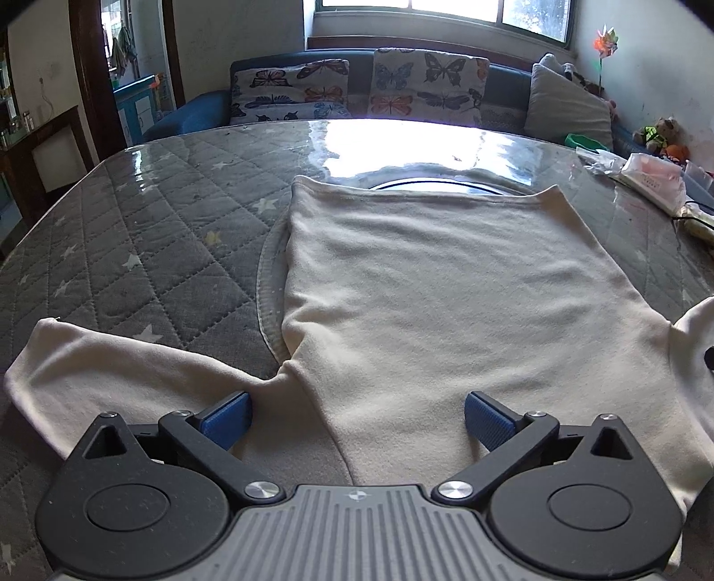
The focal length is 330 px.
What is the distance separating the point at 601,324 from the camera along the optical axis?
0.192 m

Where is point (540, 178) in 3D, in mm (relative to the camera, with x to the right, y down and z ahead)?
(227, -171, 347)

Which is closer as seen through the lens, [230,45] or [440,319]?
[440,319]

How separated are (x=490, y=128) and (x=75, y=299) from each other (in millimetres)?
1926

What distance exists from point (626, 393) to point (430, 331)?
135 millimetres

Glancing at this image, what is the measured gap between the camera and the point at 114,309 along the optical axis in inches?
7.70

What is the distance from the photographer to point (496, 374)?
16.7 centimetres

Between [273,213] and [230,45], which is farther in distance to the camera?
[230,45]

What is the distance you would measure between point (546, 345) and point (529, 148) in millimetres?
398

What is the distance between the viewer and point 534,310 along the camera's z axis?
0.656 feet

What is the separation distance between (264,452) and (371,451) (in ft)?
0.152

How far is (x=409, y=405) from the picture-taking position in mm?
153

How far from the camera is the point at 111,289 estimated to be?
21.0 centimetres

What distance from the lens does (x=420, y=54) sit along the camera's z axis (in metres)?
1.270

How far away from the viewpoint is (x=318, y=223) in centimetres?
25.1

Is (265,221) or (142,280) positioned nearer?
(142,280)

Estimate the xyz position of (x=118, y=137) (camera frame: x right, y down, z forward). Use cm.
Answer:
(-185.9, -135.6, 176.3)
